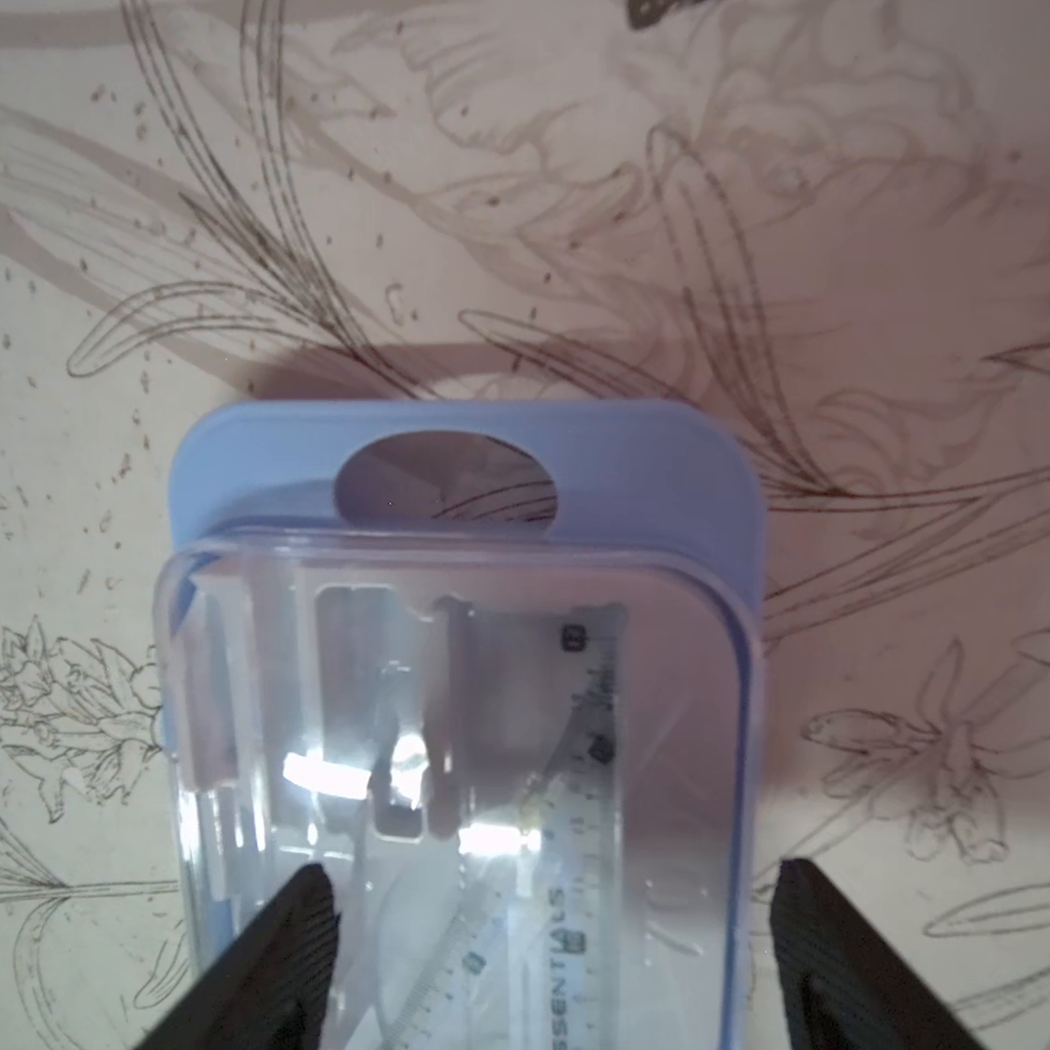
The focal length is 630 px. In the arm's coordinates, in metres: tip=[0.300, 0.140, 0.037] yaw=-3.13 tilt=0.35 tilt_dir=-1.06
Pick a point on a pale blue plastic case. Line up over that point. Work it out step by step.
Pale blue plastic case: at (347, 644)
Spot straight below the gripper: (569, 846)
Offset right in the picture ≈ -0.036 m
Offset up in the picture ≈ 0.032 m
Picture right, in the arm's axes = (cos(yaw), sin(yaw)) = (cos(-3.13), sin(-3.13)) = (-1.000, -0.012)
Picture up, in the arm's axes = (-sin(yaw), cos(yaw)) = (0.012, -1.000)
Move = offset right × picture right + offset up × picture up = -0.036 × (-1.000, -0.012) + 0.032 × (0.012, -1.000) = (0.036, -0.032) m
New position = tip + move = (0.300, 0.140) + (0.036, -0.032) = (0.336, 0.108) m
Distance to move = √(0.036² + (-0.032)²) = 0.048 m
Lined up to begin with (within 0.02 m)? 0.048 ≥ 0.02, so no
